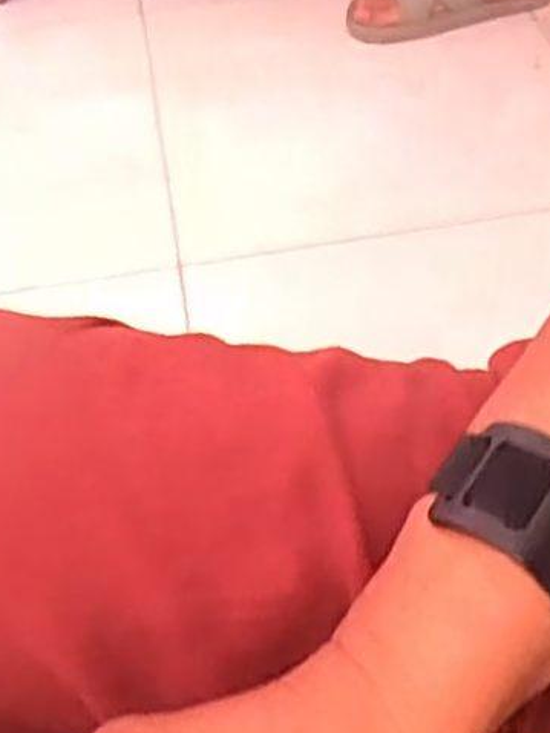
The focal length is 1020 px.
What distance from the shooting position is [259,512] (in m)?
0.326

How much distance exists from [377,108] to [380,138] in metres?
0.049

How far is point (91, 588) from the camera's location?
32.3 centimetres

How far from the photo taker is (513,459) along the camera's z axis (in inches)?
11.02

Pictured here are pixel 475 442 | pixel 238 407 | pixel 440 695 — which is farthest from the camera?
pixel 238 407

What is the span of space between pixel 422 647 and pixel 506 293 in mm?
839

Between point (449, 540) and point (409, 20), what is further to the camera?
point (409, 20)

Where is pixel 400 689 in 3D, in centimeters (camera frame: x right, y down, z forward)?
(3.1, 8.0, 25.9)

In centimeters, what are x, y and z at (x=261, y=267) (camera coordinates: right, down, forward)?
(-1.4, -10.2, 104.0)

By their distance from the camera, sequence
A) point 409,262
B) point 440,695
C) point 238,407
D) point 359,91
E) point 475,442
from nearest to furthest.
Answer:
point 440,695
point 475,442
point 238,407
point 409,262
point 359,91

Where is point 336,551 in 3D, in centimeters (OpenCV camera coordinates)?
(1.9, 5.8, 32.7)

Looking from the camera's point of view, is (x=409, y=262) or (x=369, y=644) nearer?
(x=369, y=644)

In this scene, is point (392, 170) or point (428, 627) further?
point (392, 170)

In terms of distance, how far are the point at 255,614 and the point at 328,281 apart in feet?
2.437

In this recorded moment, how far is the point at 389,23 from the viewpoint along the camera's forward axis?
1.271m

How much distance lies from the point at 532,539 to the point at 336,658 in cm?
6.0

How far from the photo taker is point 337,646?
11.00 inches

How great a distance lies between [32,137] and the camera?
58.64 inches

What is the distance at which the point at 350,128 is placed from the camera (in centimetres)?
118.6

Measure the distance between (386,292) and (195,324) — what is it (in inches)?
7.98

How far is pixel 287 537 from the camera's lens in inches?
12.86

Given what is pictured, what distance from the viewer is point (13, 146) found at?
149.0cm
